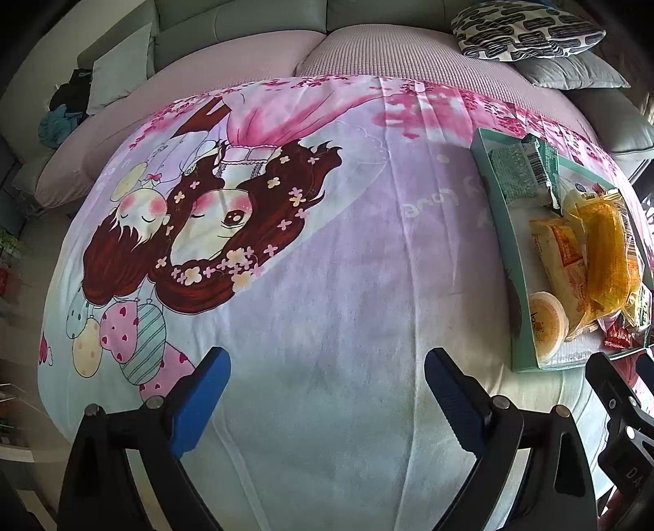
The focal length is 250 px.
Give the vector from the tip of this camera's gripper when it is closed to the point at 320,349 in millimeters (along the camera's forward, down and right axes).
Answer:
(26, 9, -3)

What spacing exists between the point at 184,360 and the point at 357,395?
12.6 cm

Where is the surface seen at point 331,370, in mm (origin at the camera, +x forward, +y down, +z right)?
(150, 56, 3)

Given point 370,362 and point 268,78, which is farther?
point 268,78

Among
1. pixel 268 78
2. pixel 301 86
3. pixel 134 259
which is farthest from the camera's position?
pixel 268 78

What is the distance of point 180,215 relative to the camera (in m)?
0.213

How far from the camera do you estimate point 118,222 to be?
0.215m

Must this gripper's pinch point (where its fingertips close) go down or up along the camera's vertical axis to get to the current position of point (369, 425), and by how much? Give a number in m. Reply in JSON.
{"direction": "down", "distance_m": 0.053}

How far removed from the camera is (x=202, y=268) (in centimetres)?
18.8

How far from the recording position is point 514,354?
13.4 cm

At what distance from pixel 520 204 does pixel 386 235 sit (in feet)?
0.415

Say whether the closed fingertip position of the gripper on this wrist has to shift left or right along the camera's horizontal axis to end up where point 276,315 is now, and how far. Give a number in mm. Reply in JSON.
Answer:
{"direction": "left", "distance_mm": 33}

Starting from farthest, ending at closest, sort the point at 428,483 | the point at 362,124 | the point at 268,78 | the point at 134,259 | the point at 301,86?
1. the point at 268,78
2. the point at 301,86
3. the point at 362,124
4. the point at 134,259
5. the point at 428,483

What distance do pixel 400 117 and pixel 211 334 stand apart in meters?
0.294

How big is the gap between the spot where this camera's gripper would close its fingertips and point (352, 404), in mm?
46

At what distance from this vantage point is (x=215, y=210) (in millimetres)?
209

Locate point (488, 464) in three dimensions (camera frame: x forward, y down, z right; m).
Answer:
(0.042, 0.048, 0.042)

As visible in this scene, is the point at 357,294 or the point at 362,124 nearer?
the point at 357,294

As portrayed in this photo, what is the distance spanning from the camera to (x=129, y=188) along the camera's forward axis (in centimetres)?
23.0

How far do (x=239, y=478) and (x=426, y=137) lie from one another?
1.138 feet

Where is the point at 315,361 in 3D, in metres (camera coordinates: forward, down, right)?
(0.154, 0.051, -0.007)

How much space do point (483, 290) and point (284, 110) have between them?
29.5cm

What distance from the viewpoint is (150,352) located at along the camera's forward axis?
0.536 ft

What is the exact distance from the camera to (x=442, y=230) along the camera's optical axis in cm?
17.8

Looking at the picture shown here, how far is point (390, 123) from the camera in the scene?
0.768 ft

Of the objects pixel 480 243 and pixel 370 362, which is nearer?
pixel 370 362

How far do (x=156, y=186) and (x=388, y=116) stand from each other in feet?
0.920
